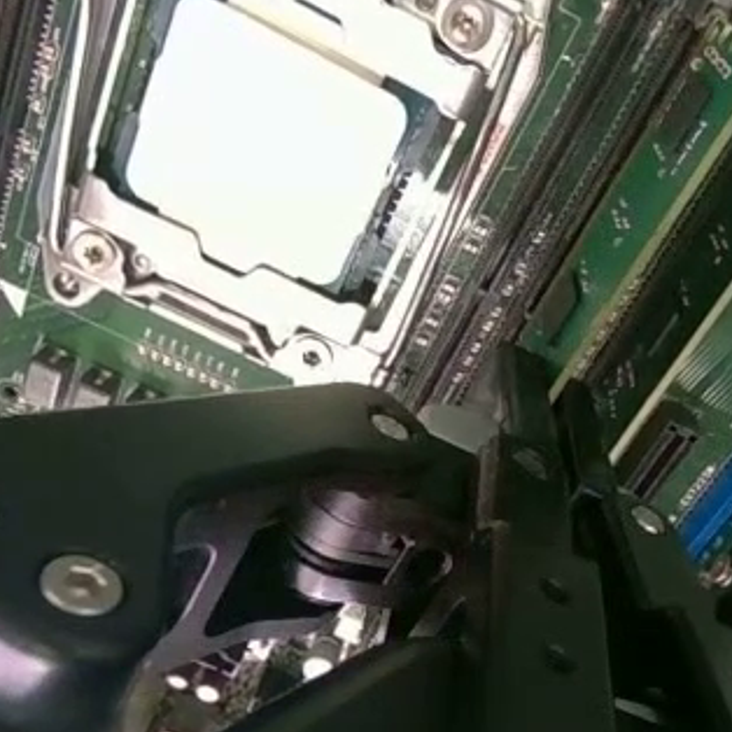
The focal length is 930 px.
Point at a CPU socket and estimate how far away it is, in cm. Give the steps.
Position in the image: (292, 106)
Opposite edges: (60, 106), (490, 166)
Span in pixels = √((490 − 60)² + (166 − 106)²) = 434 px
Actual span ≈ 7.8 cm
Depth = focal length × actual span ÷ span in pixels = 930 × 7.8 ÷ 434 = 16.7 cm
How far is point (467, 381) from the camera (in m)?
0.19
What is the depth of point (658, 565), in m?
0.12
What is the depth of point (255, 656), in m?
0.24
